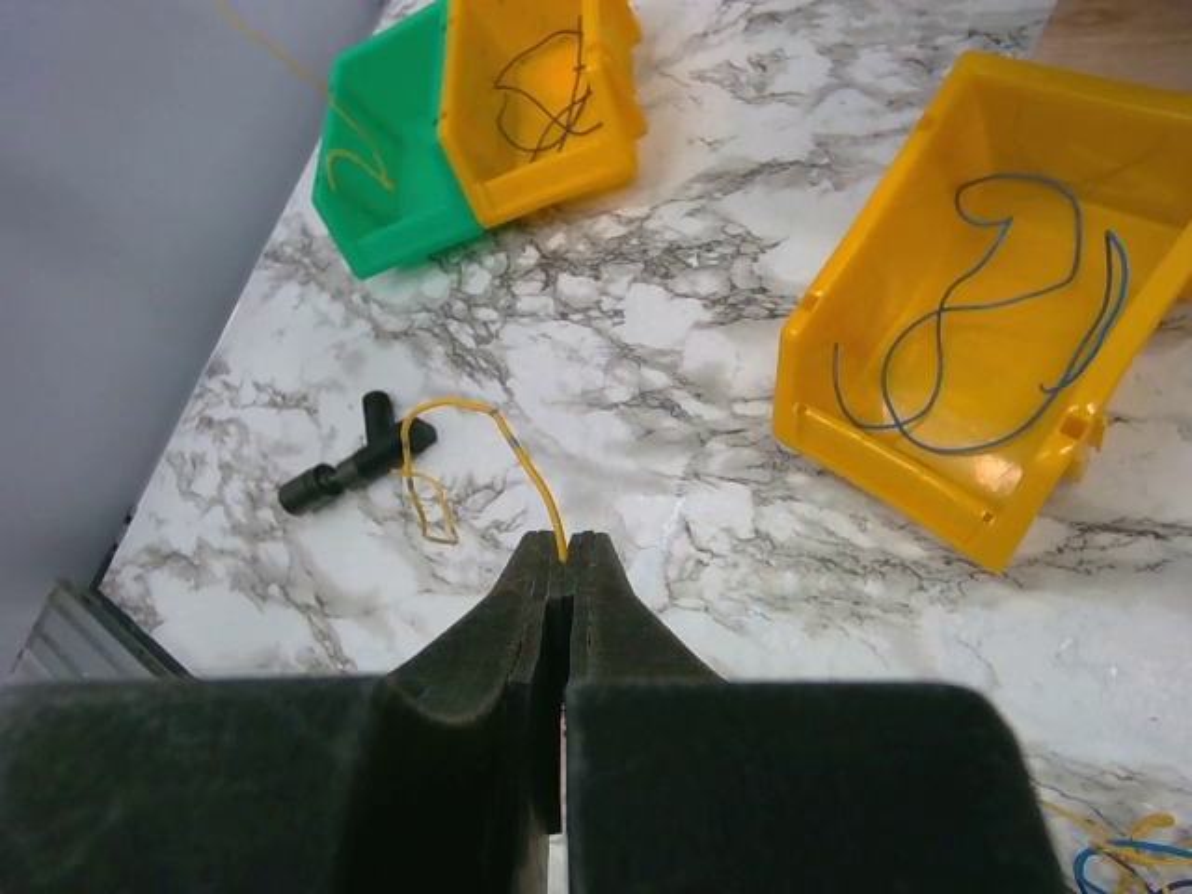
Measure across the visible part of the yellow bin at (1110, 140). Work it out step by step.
Real size ≈ 11.7 cm
Edges: (873, 198), (1131, 358)
Size in pixels = √((1131 − 873)² + (358 − 198)²) = 304 px
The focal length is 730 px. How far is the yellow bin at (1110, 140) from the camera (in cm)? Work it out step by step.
Distance = focal length × real size / size in pixels = 730 × 11.7 / 304 = 28.1 cm
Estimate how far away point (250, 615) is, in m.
0.549
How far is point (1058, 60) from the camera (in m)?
0.366
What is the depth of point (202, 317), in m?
0.728
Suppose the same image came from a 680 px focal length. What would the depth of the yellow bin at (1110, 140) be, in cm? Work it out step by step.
Distance = focal length × real size / size in pixels = 680 × 11.7 / 304 = 26.2 cm
